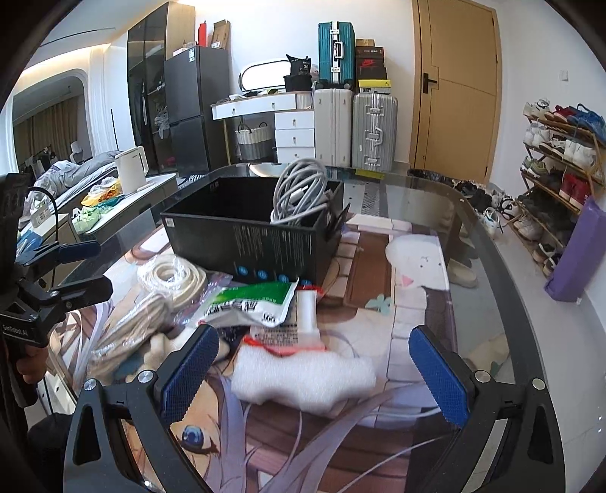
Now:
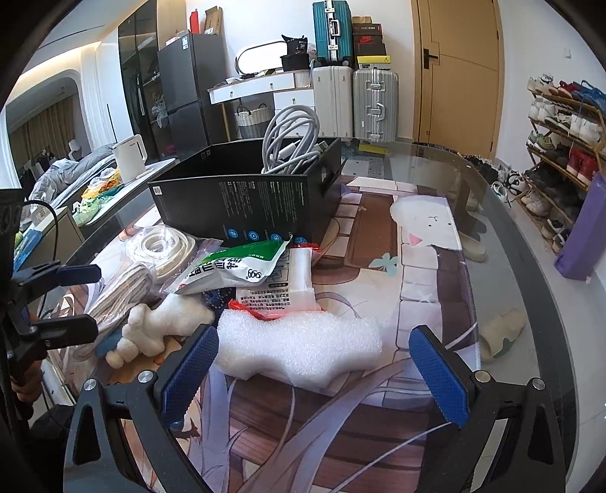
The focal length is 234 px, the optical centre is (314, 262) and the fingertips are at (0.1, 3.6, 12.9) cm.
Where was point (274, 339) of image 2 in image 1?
[286, 372]
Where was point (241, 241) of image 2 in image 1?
[251, 278]
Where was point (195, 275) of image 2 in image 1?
[213, 313]
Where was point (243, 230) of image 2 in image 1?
[253, 269]
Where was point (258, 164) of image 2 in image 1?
[266, 202]
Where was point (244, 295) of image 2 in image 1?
[257, 332]
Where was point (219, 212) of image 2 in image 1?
[231, 251]
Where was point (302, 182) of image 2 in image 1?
[311, 235]
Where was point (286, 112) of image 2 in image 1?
[298, 165]
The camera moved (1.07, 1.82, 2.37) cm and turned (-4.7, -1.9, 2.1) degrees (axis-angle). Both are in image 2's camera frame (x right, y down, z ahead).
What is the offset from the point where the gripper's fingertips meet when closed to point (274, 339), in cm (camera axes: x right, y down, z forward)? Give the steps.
In image 1: (286, 372)
Lens distortion: small
Corrected for the turn = (286, 372) rotated by (4.7, 1.9, -2.1) degrees = (298, 350)
Shift in x = 298 − 274 = 24 px
Pixels from centre = 298 − 314 = -16 px
Depth = (focal length × move right − pixels from centre × move ahead) / shift = (234 × 1.07 − (-16) × 2.37) / 24 = (250.38 − (-37.92)) / 24 = 288.3 / 24 = 12.0 cm
Right of the camera ≈ -2.2 cm
Down from the camera ≈ 4.1 cm
From the fingertips = (right, down, depth) − fingertips = (-2.2, 4.1, 12.0) − (0.1, 3.6, 12.9) = (-2.3, 0.5, -0.9) cm
Between the fingers? maybe
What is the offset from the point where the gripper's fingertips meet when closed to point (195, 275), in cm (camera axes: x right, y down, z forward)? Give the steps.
In image 1: (213, 313)
Lens distortion: too large to triangulate
Estimated depth ≈ 13.8 cm
Right of the camera ≈ -7.8 cm
Down from the camera ≈ 0.8 cm
From the fingertips = (right, down, depth) − fingertips = (-7.8, 0.8, 13.8) − (0.1, 3.6, 12.9) = (-7.9, -2.8, 0.9) cm
Between the fingers? no
